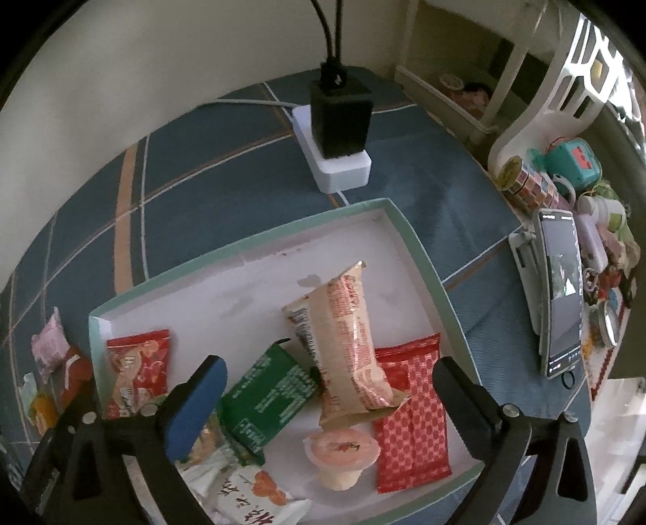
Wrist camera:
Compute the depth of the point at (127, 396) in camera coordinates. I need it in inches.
About 4.9 inches
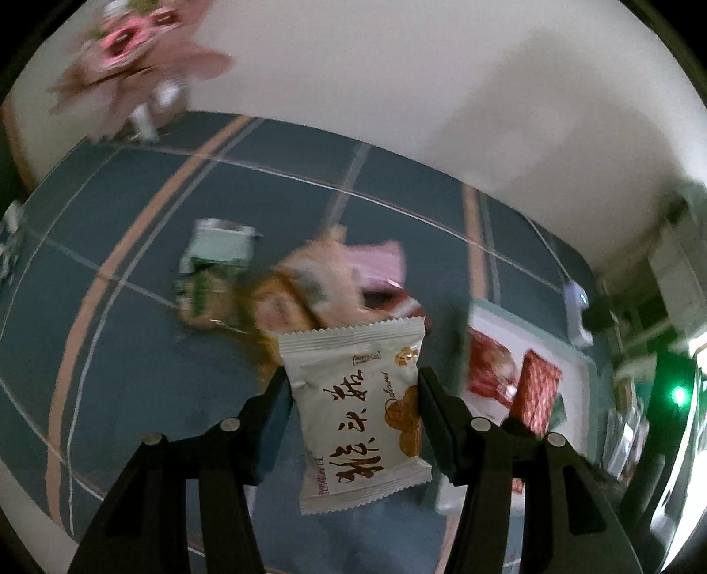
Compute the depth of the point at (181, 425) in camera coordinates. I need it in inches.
About 7.1 inches
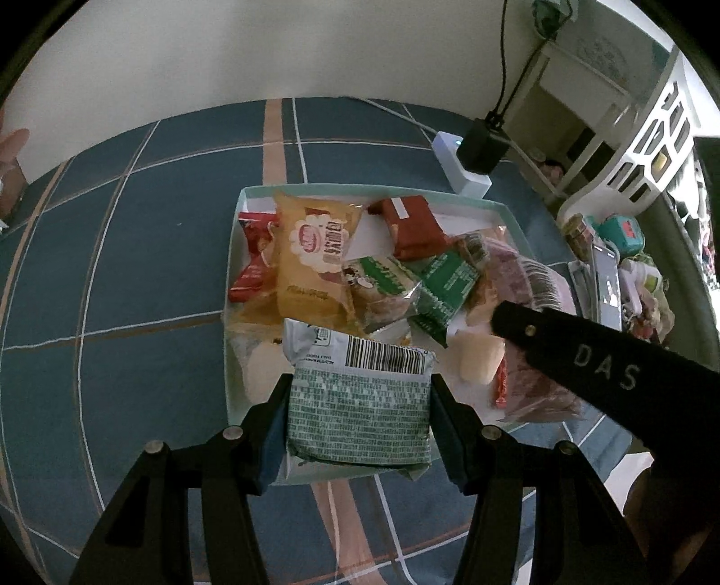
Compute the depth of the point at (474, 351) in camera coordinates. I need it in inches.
About 7.7 inches
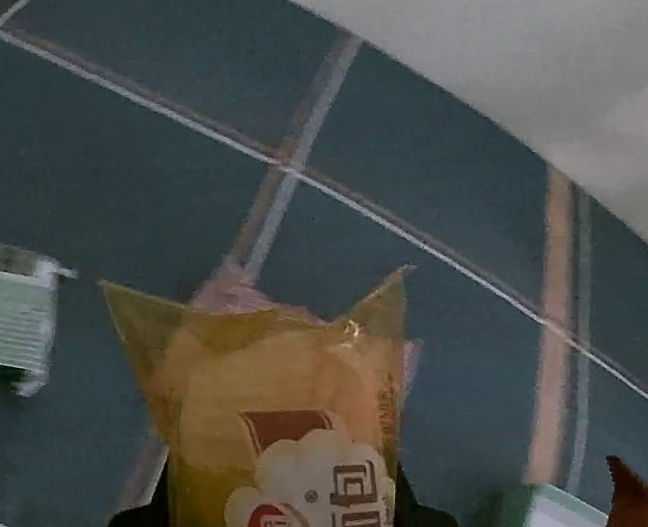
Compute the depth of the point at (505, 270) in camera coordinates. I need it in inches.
About 14.1 inches
